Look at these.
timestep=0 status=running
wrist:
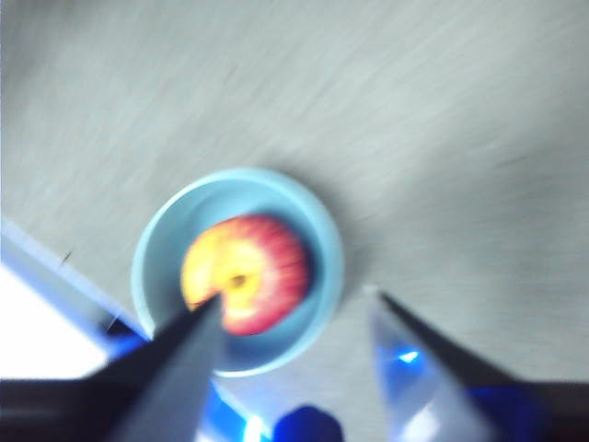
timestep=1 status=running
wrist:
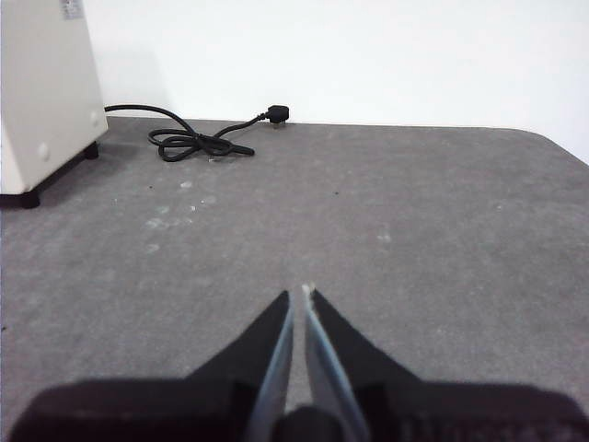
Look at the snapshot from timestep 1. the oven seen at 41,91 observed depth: 43.2 cm
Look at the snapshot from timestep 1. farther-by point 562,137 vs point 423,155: 12.6 cm
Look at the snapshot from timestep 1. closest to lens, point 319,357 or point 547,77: Point 319,357
